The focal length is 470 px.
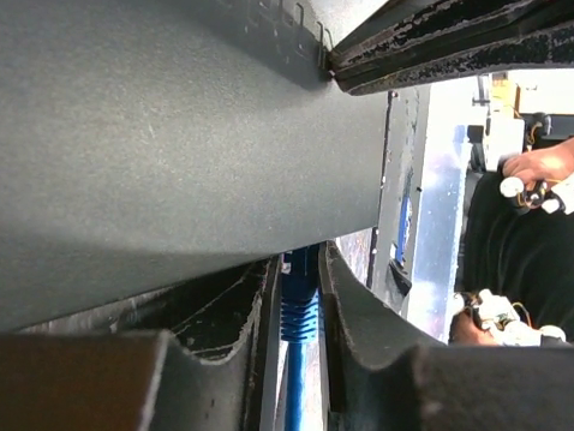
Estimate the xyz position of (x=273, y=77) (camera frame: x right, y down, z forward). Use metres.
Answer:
(-0.003, -0.027, 0.091)

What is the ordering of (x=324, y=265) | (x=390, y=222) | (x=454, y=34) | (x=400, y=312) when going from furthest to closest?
1. (x=400, y=312)
2. (x=390, y=222)
3. (x=324, y=265)
4. (x=454, y=34)

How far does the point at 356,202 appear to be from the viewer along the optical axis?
0.15 m

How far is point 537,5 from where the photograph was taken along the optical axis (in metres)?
0.08

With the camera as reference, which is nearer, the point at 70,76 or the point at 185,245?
the point at 70,76

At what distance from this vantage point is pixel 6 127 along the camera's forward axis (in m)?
0.04

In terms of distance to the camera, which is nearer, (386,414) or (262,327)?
(386,414)

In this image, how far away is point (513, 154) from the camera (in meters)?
0.95

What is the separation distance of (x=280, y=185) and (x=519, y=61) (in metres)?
0.05

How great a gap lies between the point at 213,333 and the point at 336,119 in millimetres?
70

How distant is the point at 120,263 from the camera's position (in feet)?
0.20

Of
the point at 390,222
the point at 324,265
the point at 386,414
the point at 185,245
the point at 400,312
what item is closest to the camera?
the point at 386,414

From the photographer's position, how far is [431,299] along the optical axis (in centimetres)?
52.3

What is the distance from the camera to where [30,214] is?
4.9cm

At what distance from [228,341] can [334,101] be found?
0.07 metres

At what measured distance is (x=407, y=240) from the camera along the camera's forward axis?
0.35 m

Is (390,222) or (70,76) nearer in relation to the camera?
(70,76)

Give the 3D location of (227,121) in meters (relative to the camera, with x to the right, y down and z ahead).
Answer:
(-0.010, -0.016, 0.079)

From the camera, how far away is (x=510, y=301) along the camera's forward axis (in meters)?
0.86

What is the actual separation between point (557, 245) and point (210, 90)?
34.63 inches

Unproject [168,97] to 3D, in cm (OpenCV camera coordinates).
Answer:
(-1.6, -1.6, 6.5)

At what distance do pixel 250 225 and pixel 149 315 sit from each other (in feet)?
0.11
